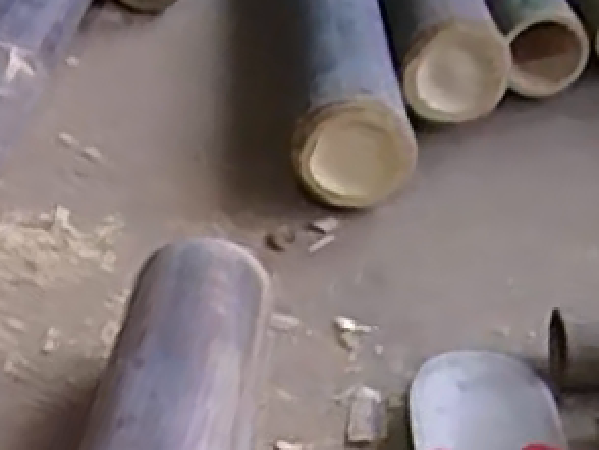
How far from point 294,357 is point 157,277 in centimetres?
10.6

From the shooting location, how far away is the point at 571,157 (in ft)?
2.52

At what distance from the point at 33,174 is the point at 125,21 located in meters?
0.23

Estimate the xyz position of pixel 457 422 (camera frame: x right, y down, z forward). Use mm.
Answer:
(80, 100, 604)

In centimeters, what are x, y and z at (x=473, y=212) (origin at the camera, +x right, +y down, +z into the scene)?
(10.9, -0.8, 74.4)

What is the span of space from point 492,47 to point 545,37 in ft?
0.22

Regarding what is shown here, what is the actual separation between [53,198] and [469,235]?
283mm

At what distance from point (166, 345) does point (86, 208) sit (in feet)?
0.86

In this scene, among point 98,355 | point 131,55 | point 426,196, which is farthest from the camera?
point 131,55

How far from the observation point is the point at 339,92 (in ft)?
2.36

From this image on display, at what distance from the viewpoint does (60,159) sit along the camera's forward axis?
2.726ft

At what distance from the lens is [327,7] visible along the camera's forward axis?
0.83 m

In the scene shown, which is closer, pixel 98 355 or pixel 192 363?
pixel 192 363

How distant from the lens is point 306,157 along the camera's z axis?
72.3cm

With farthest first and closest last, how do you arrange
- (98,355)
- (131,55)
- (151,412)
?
(131,55), (98,355), (151,412)

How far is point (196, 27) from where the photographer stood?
0.99 m

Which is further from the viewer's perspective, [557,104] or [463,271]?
[557,104]

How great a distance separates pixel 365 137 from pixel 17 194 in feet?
0.81

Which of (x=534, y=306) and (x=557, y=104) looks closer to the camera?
(x=534, y=306)

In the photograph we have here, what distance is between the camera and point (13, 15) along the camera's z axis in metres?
0.86

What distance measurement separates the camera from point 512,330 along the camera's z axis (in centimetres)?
66.8

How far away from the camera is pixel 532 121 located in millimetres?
810

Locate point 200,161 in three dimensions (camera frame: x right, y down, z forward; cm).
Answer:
(-6.9, -4.4, 82.3)
